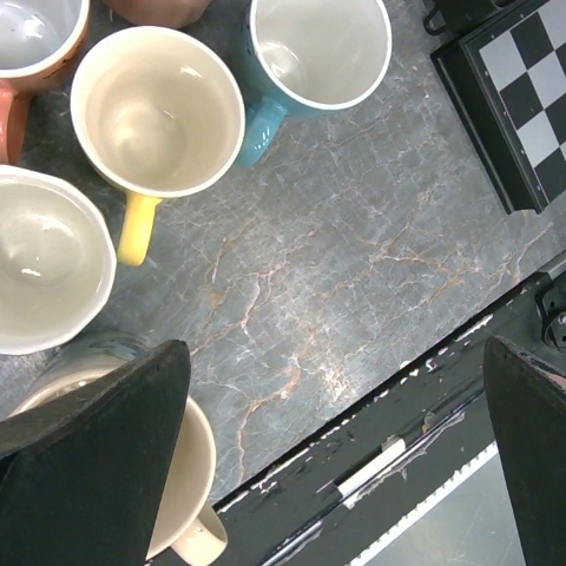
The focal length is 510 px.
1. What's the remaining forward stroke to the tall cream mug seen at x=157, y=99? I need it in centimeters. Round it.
21 centimeters
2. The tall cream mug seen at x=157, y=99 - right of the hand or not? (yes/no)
No
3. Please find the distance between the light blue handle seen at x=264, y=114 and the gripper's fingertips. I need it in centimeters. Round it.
18 centimeters
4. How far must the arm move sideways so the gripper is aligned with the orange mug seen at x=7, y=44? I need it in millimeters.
Left by 193 millimeters
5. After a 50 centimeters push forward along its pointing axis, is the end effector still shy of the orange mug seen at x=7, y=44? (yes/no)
No
